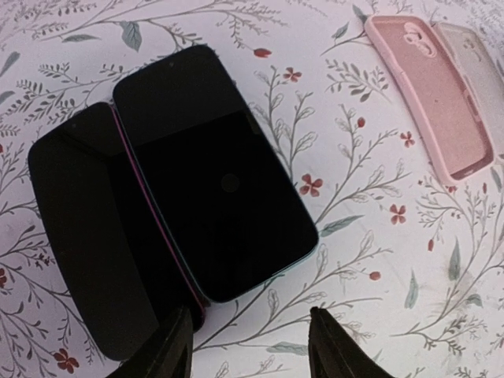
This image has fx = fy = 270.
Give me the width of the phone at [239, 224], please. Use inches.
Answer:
~2.7in.
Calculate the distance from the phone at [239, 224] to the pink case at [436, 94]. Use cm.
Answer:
~18.7cm.
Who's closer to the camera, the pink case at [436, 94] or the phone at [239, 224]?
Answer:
The phone.
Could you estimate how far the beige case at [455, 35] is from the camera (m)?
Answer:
~0.198m.
